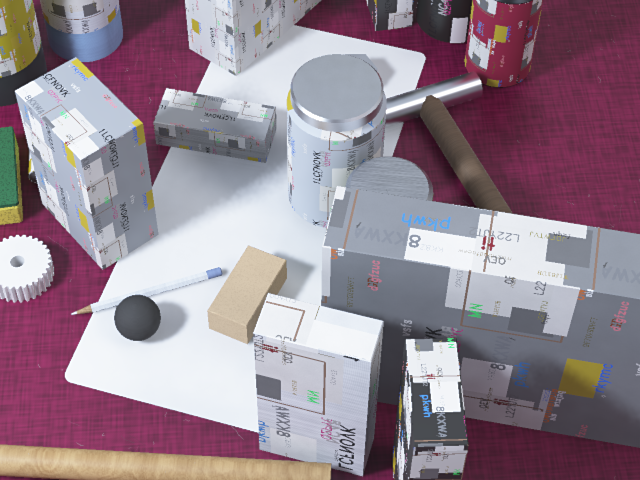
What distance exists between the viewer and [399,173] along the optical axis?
1.181 metres

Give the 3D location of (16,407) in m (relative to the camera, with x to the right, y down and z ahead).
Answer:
(-0.254, 0.140, 1.170)

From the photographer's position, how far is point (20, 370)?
1192 mm

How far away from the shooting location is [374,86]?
118.6 centimetres

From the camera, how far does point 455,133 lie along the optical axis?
131.9 cm

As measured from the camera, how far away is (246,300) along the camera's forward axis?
1200mm

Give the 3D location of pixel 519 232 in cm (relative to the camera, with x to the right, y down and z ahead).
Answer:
(14.6, -0.5, 102.3)

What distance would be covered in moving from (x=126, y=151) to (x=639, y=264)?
430mm

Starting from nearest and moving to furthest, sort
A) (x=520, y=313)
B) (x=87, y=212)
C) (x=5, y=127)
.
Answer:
(x=520, y=313)
(x=87, y=212)
(x=5, y=127)

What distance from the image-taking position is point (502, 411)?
1.149 meters

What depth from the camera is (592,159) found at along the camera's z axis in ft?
4.382

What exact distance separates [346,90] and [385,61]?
23.6 centimetres

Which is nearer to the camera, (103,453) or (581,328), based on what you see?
(581,328)

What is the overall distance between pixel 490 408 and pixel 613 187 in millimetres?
286

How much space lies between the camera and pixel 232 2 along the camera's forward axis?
131.3 centimetres

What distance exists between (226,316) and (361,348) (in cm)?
22.1

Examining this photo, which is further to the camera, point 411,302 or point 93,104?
point 93,104
